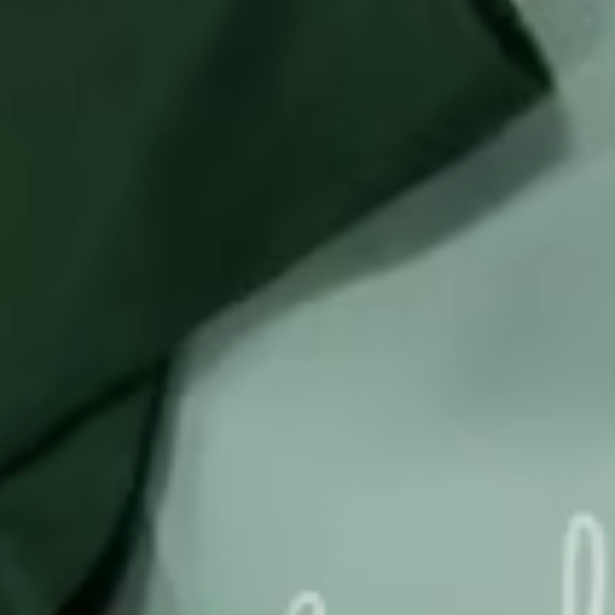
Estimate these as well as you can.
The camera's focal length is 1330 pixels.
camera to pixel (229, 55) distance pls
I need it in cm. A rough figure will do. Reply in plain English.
The distance between the camera and pixel (229, 55) comes out to 25 centimetres.
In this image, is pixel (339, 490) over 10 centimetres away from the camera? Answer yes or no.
Yes
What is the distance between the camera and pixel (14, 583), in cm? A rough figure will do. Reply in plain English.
The photo places pixel (14, 583) at a depth of 31 centimetres.
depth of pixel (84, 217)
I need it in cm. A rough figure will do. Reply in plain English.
The camera is separated from pixel (84, 217) by 28 centimetres.
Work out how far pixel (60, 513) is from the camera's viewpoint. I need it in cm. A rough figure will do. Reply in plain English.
Pixel (60, 513) is at a depth of 31 centimetres.
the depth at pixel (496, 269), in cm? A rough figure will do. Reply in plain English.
In this image, the depth of pixel (496, 269) is roughly 24 centimetres.
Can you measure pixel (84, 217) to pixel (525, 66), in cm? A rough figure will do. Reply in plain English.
Pixel (84, 217) and pixel (525, 66) sit about 10 centimetres from each other.
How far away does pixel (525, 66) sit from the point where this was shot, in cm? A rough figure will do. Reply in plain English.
Pixel (525, 66) appears at a camera distance of 23 centimetres.
